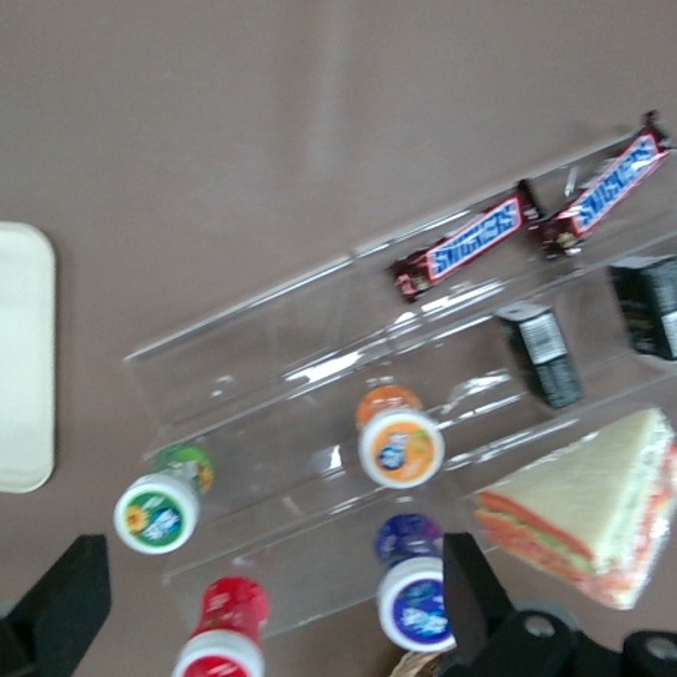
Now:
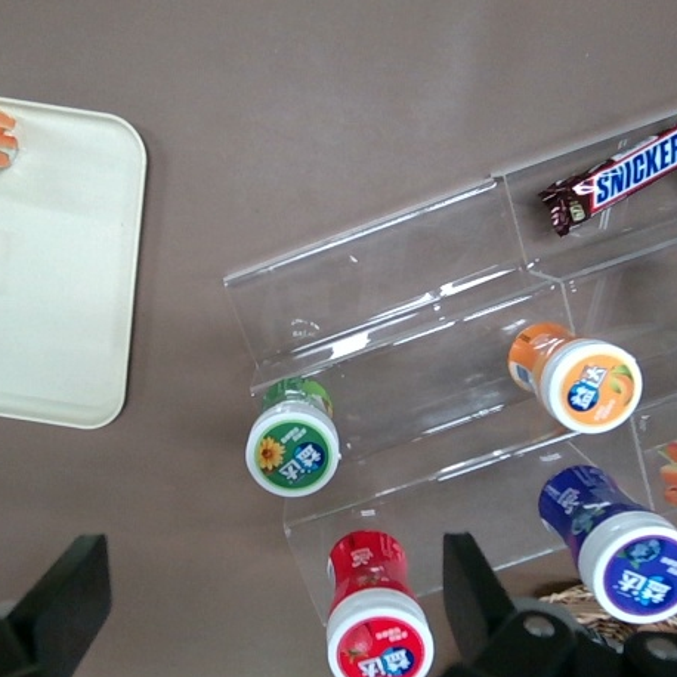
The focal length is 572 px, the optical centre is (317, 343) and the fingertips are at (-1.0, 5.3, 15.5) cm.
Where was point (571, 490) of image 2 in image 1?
[392, 537]
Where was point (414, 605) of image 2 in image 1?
[246, 643]
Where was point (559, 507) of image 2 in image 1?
[380, 553]
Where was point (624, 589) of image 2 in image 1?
[406, 624]
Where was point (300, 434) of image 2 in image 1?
[159, 501]
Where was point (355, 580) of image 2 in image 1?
[205, 623]
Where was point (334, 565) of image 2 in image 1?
[203, 608]
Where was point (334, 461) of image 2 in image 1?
[190, 523]
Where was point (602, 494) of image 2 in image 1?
[411, 540]
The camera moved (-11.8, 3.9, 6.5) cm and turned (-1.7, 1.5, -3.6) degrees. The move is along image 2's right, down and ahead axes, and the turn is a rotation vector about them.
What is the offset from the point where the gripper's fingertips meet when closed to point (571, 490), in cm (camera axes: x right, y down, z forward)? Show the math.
In image 1: (392, 537)
Lens distortion: small
With the camera's turn undone = (392, 537) rotated by (1.7, -1.5, 3.6) degrees = (365, 522)
Parallax in x = 365 - 571 = -206 px
Pixels from centre = 365 - 317 = 48 px
Depth = (focal length * move right - pixels from centre * move ahead) / parallax = (572 * (-11.8) - 48 * 6.5) / (-206) = (-6749.6 - 312) / (-206) = -7061.6 / (-206) = 34.3 cm
Right of the camera ~ 15.4 cm
Down from the camera ~ 8.9 cm
From the fingertips = (right, down, depth) - fingertips = (15.4, 8.9, 34.3) - (-1.0, 5.3, 15.5) = (16.4, 3.6, 18.8) cm
Would closing now pinch that exact spot? no
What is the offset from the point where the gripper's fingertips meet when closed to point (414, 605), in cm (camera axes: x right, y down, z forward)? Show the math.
In image 1: (246, 643)
Lens distortion: small
With the camera's turn undone = (246, 643) rotated by (1.7, -1.5, 3.6) degrees = (214, 617)
Parallax in x = 214 - 414 = -200 px
Pixels from centre = 214 - 317 = -103 px
Depth = (focal length * move right - pixels from centre * move ahead) / parallax = (572 * (-11.8) - (-103) * 6.5) / (-200) = (-6749.6 - (-669.5)) / (-200) = -6080.1 / (-200) = 30.4 cm
Right of the camera = (x - centre x) * depth / focal length = (414 - 317) * 30.4 / 572 = 5.2 cm
Down from the camera = (y - centre y) * depth / focal length = (605 - 343) * 30.4 / 572 = 13.9 cm
From the fingertips = (right, down, depth) - fingertips = (5.2, 13.9, 30.4) - (-1.0, 5.3, 15.5) = (6.2, 8.6, 14.9) cm
Would closing now pinch that exact spot? no
